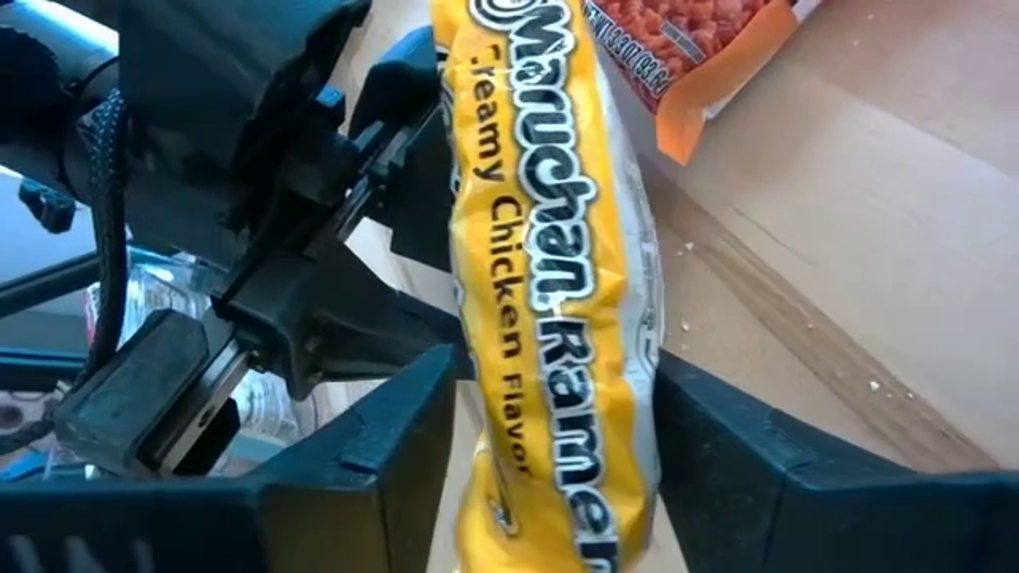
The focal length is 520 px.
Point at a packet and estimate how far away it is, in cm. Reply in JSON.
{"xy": [550, 271], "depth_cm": 8.3}
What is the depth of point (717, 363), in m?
0.146
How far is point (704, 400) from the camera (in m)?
0.079
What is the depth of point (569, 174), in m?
0.084
